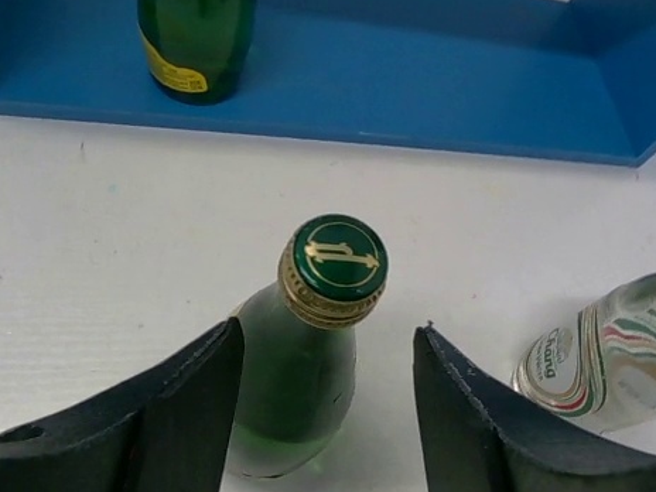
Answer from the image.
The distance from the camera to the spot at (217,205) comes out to 35 cm.
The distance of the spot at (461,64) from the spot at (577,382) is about 30 cm.
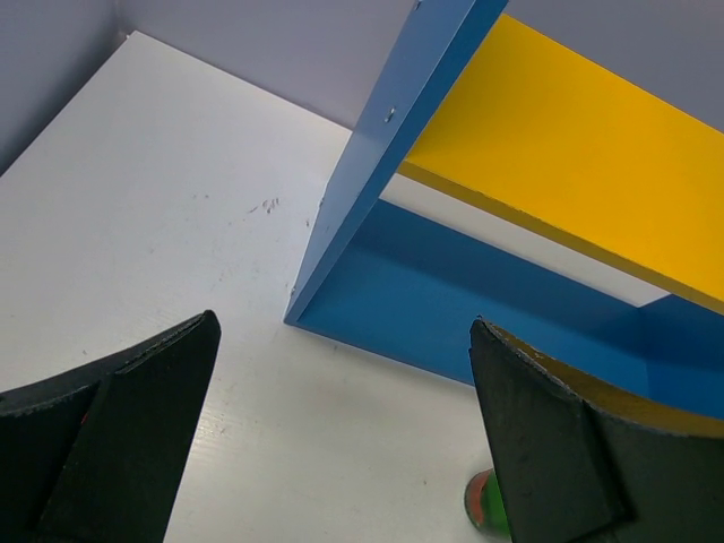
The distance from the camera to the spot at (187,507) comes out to 37 cm.
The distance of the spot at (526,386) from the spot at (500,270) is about 52 cm.
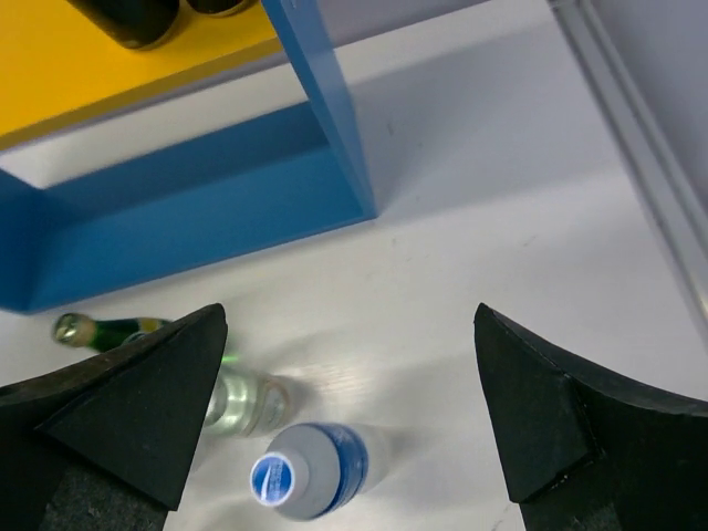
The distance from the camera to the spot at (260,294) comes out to 52 cm.
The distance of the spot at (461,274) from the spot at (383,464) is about 21 cm.
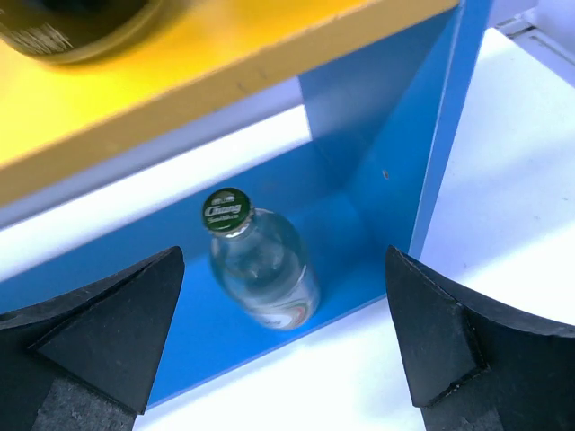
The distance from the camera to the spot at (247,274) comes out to 21 cm.
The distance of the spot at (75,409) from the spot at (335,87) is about 23 cm.
